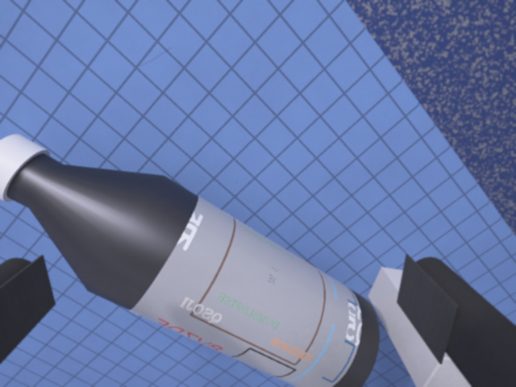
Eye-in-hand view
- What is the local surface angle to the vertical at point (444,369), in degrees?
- 90°
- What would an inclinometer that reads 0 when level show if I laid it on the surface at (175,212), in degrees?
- 66°
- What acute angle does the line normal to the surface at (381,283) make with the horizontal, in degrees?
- 0°
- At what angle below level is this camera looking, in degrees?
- 66°
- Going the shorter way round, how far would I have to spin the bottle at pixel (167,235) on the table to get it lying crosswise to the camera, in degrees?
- 36°
